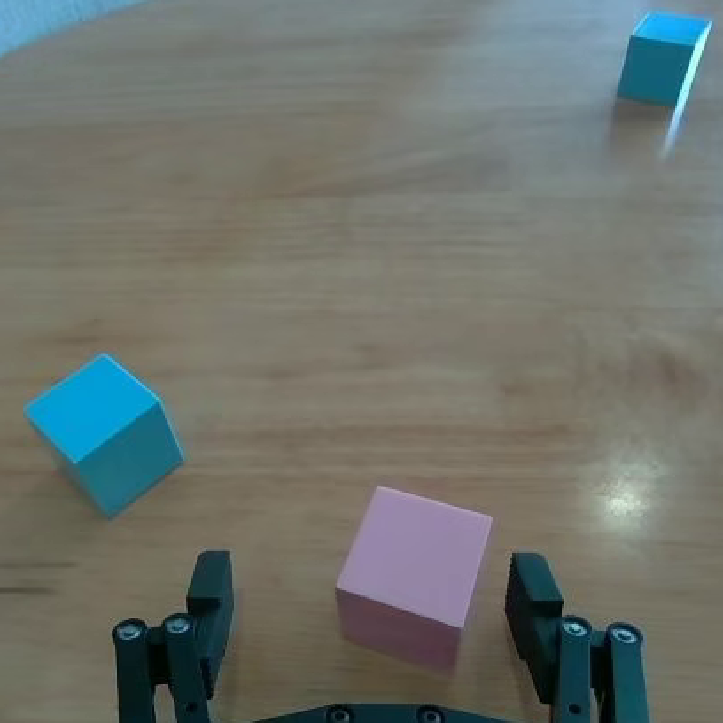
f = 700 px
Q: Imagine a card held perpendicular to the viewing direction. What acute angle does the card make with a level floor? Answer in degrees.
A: 43 deg.
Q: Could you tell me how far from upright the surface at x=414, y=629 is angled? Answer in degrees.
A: 0 deg.
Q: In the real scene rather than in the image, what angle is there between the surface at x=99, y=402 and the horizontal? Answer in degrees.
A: 1 deg.
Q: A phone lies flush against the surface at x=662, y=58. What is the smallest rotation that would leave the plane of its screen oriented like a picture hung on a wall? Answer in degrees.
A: 2 deg.
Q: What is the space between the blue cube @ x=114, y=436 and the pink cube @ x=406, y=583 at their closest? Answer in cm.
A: 6.9 cm.
